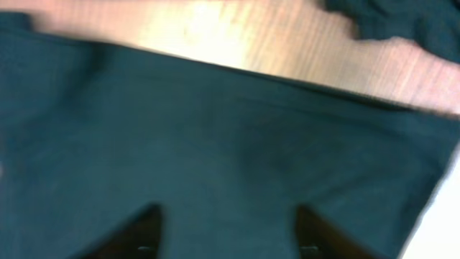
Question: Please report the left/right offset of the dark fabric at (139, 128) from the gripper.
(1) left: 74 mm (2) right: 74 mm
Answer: 1

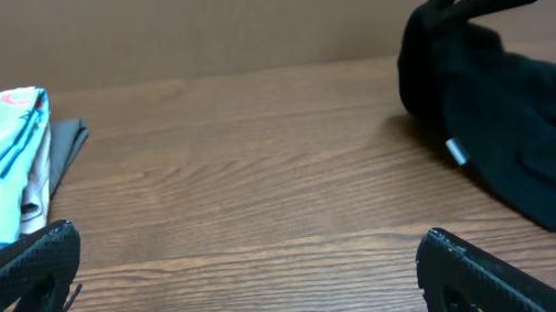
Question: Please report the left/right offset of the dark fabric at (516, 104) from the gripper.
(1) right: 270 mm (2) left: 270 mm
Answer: 1

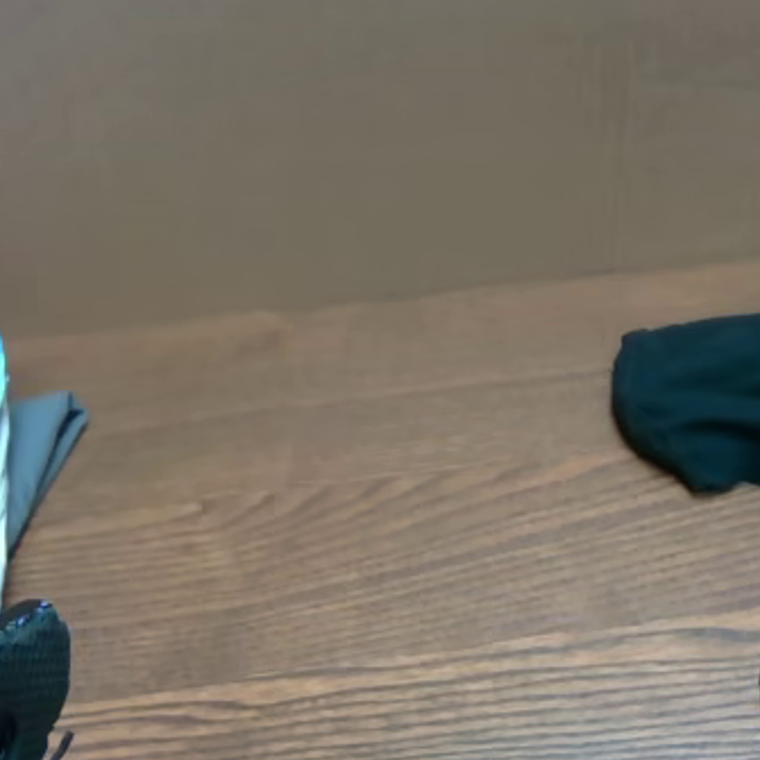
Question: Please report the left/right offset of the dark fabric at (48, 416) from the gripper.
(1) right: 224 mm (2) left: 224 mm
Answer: 2

